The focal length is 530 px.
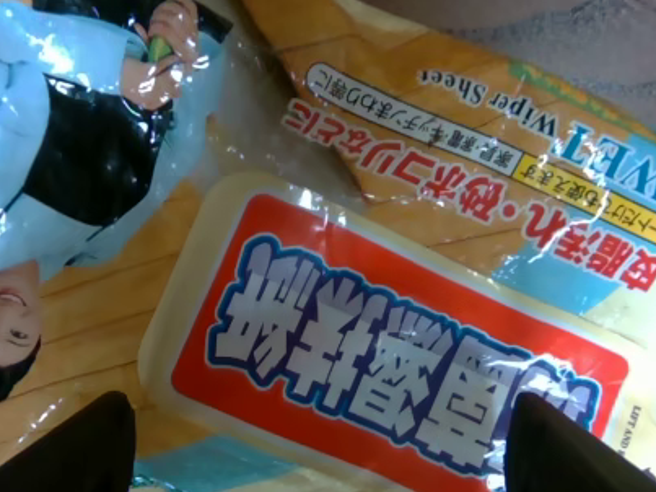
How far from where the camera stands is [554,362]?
10.5cm

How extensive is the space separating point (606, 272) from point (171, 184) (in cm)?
8.4

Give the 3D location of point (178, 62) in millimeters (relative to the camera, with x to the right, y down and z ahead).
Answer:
(-25, -31, 87)

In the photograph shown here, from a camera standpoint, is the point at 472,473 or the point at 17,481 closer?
the point at 17,481

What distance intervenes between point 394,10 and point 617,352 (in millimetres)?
84

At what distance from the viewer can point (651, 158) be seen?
9.7 cm

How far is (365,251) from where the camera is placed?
0.333 feet

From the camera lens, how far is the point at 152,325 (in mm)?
99

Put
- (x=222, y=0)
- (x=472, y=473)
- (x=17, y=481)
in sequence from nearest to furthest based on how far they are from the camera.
(x=17, y=481) → (x=222, y=0) → (x=472, y=473)

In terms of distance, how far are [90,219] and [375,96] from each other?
55 mm

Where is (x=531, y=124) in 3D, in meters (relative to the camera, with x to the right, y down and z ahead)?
(0.037, -0.022, 0.096)

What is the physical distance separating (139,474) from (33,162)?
6.2 cm

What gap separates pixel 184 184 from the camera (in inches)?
3.76

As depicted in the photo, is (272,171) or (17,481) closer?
(17,481)

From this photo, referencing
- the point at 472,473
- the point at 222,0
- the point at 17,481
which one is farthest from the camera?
the point at 472,473

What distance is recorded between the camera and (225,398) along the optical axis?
10.2 cm

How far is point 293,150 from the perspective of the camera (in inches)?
3.75

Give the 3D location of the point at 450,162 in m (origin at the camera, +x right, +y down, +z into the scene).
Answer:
(0.022, -0.015, 0.097)

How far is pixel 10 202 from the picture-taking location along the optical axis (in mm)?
88

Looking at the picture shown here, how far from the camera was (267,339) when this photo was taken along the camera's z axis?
0.335 feet

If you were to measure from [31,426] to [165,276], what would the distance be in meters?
0.038

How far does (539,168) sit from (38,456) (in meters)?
0.093

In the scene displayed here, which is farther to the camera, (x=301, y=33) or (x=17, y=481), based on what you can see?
(x=301, y=33)
